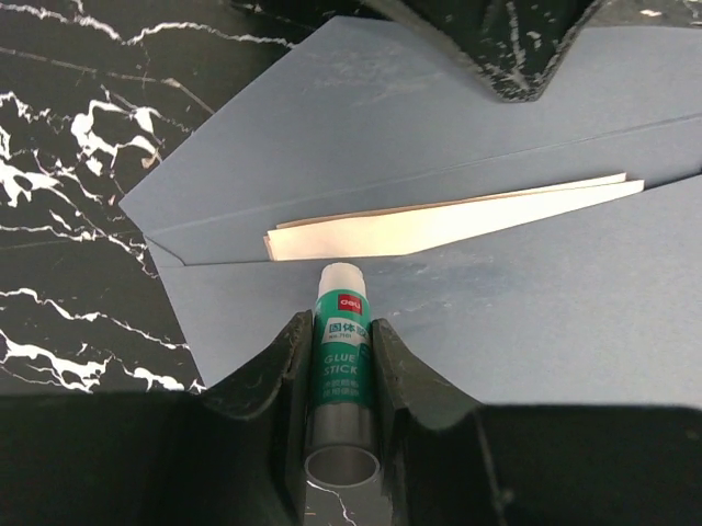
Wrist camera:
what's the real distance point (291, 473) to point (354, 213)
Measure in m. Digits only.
0.102
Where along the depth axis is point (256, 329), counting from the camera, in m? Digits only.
0.189
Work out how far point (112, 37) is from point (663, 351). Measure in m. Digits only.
0.232
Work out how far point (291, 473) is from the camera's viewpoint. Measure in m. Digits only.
0.077
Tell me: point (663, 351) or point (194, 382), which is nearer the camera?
point (663, 351)
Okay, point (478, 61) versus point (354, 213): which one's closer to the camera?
point (478, 61)
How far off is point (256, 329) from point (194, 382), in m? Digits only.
0.052
